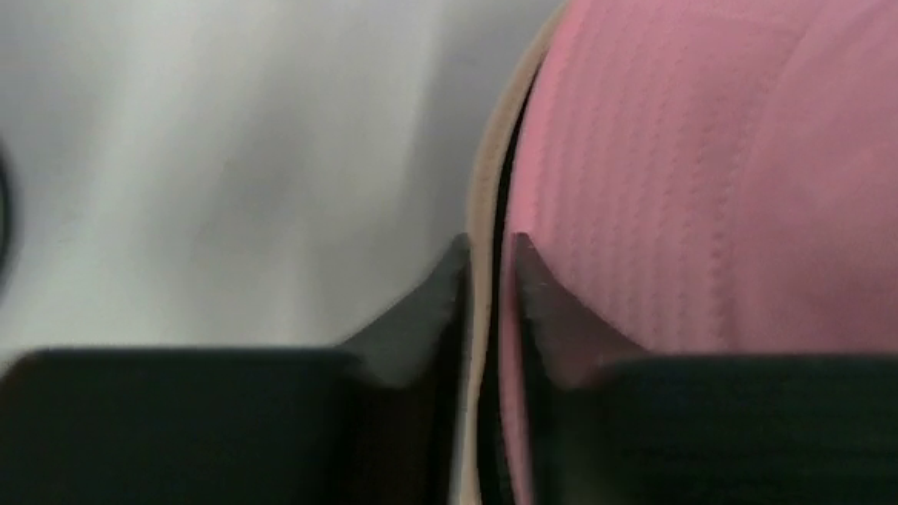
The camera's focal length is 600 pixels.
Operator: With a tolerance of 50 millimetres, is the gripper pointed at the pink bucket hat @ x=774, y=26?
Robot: no
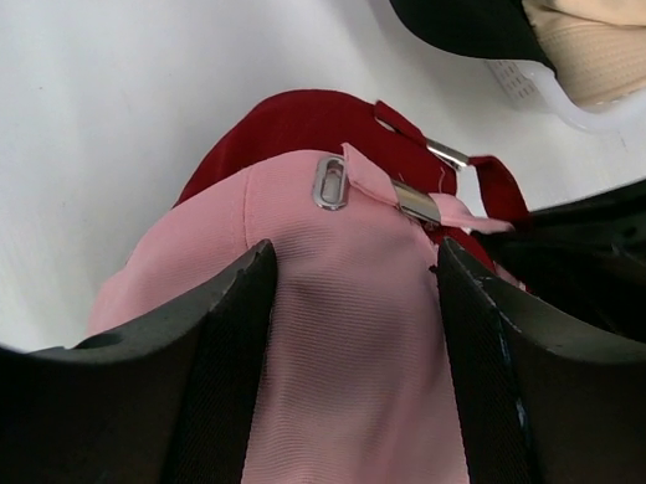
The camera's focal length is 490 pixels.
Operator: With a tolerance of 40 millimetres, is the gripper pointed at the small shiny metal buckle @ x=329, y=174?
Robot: yes
